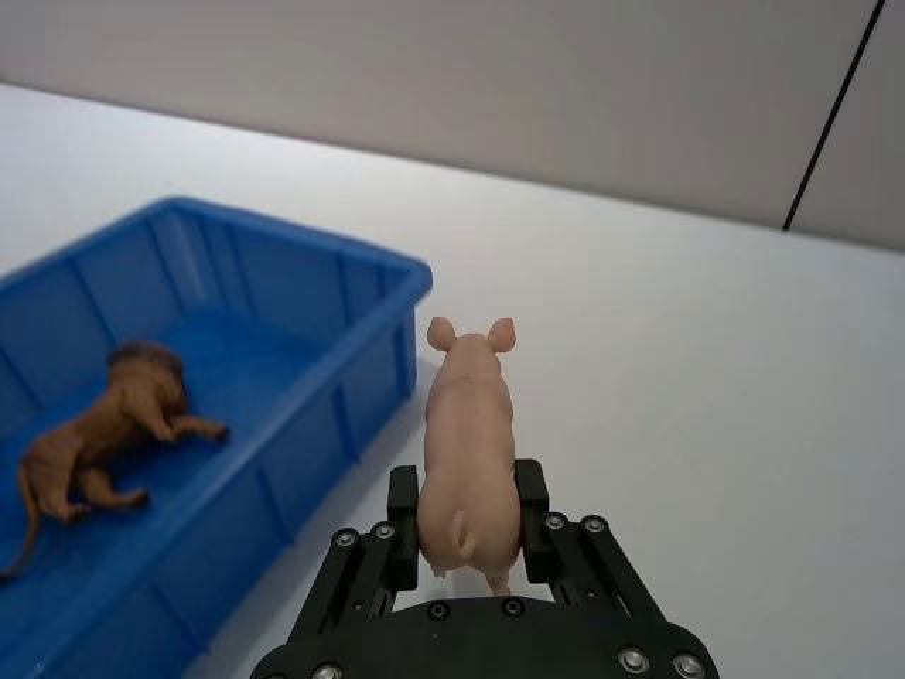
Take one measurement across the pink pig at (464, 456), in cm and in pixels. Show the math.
Actual size ≈ 2.7 cm
Edges: (424, 456), (514, 456)
Size in pixels = 514 - 424 = 90 px
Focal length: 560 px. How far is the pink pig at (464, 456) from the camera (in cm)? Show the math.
Depth = focal length * actual size / size in pixels = 560 * 2.7 / 90 = 16.8 cm
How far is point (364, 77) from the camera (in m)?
0.51
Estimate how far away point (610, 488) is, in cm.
25.3
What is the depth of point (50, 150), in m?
0.56
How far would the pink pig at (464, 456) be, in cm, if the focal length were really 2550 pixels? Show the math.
Depth = focal length * actual size / size in pixels = 2550 * 2.7 / 90 = 76.5 cm
